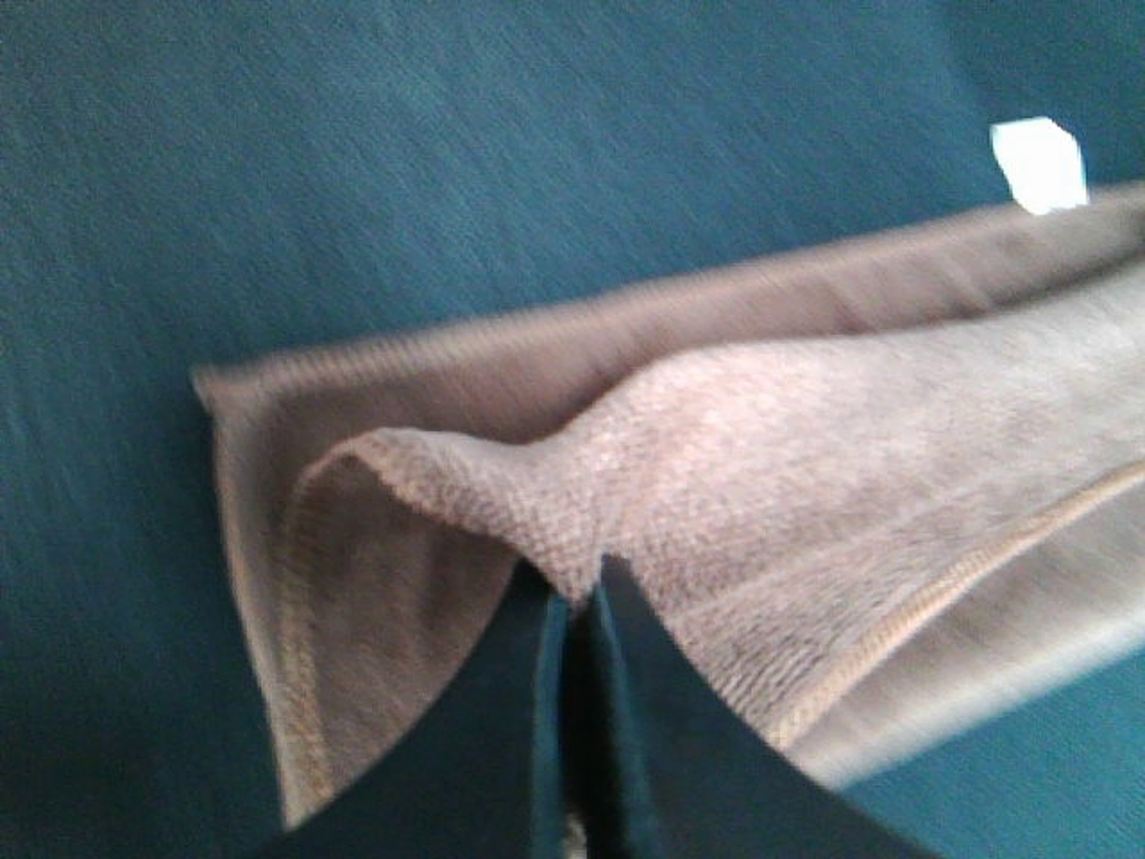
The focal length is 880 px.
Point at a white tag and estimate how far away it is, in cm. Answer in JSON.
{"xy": [1034, 151], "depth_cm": 29.2}
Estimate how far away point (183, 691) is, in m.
0.168
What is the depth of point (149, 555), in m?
0.171
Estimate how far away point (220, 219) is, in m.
0.190
